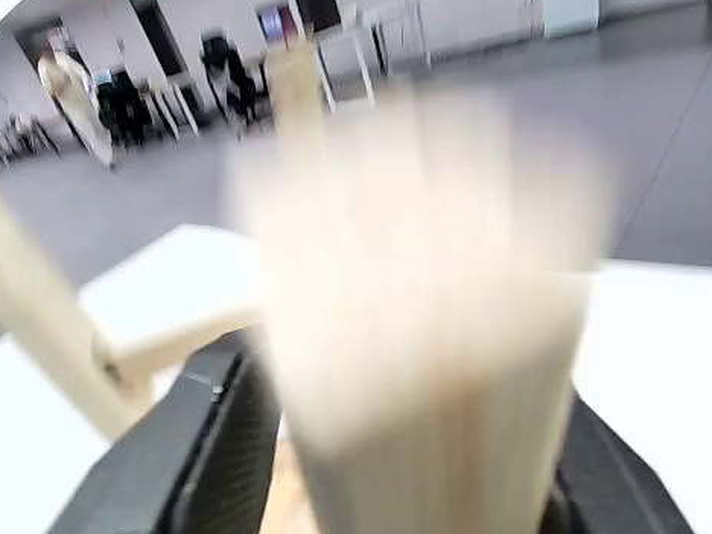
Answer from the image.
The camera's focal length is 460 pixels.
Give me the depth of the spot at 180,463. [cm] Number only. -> 6.0
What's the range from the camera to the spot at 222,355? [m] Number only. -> 0.077
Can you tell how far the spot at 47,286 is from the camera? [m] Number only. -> 0.205
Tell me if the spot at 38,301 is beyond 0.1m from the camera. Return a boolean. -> true
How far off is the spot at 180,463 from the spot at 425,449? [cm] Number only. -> 3.2
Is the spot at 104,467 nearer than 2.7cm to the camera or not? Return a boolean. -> false
